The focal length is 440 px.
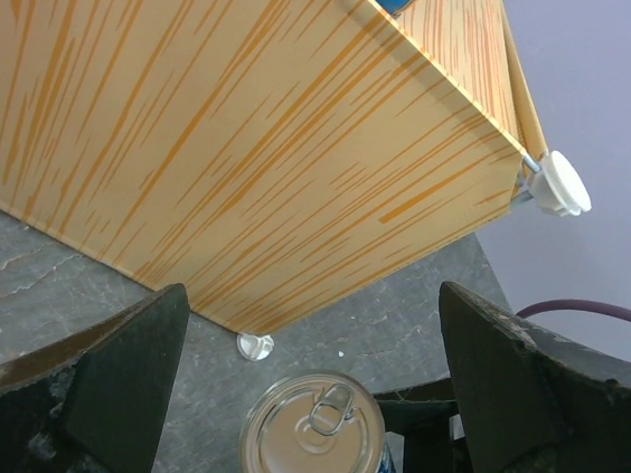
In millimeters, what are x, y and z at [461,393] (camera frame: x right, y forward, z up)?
(41, 122, -44)

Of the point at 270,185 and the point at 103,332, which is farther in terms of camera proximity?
the point at 270,185

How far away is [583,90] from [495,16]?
525mm

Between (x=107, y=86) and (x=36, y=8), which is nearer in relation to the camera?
(x=36, y=8)

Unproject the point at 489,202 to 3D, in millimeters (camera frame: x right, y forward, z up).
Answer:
(97, 242, 19)

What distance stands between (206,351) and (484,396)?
32.9cm

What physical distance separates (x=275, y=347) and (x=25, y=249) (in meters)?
0.24

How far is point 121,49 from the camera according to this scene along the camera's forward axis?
212mm

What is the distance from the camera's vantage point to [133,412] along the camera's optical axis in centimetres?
10.7

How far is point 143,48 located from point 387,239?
0.574 ft

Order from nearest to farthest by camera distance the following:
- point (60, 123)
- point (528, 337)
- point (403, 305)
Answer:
1. point (528, 337)
2. point (60, 123)
3. point (403, 305)

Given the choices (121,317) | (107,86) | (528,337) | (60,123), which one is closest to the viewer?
(528,337)

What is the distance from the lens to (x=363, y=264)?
304 mm

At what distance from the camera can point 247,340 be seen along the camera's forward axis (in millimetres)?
415

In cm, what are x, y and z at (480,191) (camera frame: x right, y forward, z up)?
(9.0, 23.8, 2.4)

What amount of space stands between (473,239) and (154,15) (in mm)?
759

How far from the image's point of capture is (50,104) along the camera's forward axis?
24.6cm

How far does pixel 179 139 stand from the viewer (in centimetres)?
24.9

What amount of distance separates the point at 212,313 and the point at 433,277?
406 mm

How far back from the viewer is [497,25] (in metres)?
0.35

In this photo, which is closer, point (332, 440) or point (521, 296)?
point (332, 440)

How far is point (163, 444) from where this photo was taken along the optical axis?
33.7 centimetres

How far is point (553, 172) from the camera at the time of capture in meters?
0.21
